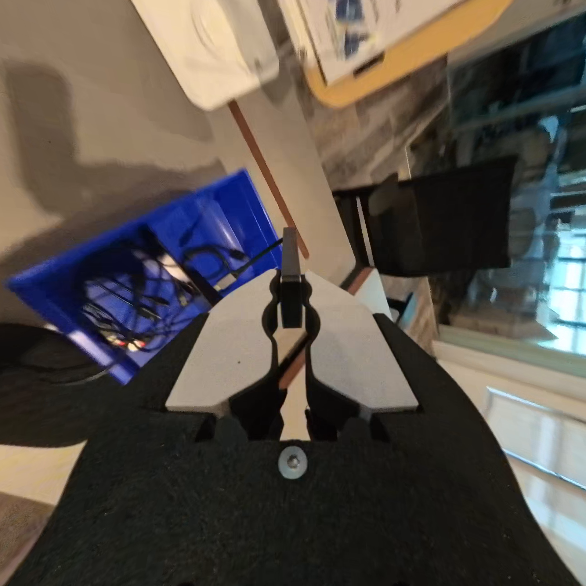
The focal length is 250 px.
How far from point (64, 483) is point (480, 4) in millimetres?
760

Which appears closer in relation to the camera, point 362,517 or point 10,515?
point 362,517

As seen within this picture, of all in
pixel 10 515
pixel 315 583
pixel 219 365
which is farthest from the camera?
pixel 10 515

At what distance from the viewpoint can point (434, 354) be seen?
3.826 m

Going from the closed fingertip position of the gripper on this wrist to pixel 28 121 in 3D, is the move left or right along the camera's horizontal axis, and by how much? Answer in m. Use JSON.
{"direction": "left", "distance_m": 0.295}

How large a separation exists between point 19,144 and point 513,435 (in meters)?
4.427

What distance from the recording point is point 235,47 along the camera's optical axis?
1.346 feet

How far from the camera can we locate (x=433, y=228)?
1040mm

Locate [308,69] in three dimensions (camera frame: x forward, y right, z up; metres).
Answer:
(0.339, 0.021, 0.308)

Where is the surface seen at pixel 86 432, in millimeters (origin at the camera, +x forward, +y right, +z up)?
(331, -278, -188)

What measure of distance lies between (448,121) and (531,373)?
3240mm

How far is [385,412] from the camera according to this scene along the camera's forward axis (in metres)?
0.062

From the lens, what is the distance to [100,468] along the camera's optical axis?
5.1 centimetres

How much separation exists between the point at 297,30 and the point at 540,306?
13.717 ft

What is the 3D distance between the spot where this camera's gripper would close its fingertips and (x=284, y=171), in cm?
45.8

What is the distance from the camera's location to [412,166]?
2445 millimetres

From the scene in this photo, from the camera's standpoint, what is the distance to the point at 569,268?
368.8 centimetres

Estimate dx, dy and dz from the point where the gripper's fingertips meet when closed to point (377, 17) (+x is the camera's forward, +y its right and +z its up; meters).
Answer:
(0.141, 0.098, 0.308)

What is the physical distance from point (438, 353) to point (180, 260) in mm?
4276

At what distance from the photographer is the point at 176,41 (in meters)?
0.359

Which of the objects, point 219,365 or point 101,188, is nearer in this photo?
point 219,365

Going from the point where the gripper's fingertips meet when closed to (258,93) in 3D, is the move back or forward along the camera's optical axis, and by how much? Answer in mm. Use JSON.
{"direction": "forward", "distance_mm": 319}

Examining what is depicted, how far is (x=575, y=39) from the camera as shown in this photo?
2.264m

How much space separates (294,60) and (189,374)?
1.785 m

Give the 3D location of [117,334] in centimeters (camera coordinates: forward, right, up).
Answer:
(35.5, -25.3, -6.0)

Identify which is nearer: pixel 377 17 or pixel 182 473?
pixel 182 473

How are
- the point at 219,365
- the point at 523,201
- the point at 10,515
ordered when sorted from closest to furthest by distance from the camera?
the point at 219,365 < the point at 10,515 < the point at 523,201
